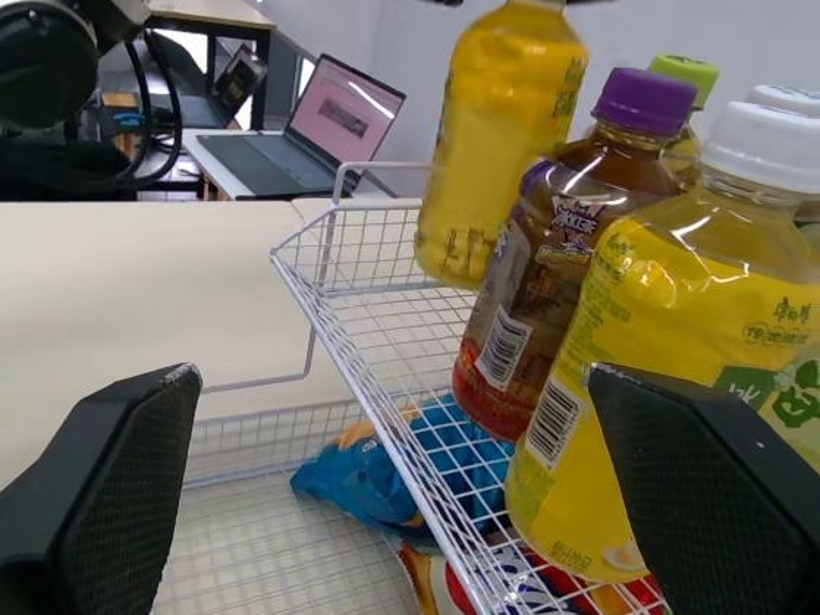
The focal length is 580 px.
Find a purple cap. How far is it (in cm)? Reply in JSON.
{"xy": [646, 102], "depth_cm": 19.2}
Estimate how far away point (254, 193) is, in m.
1.058
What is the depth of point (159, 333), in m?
0.500
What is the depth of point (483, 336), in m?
0.259
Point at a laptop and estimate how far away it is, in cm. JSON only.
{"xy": [342, 119], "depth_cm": 120.6}
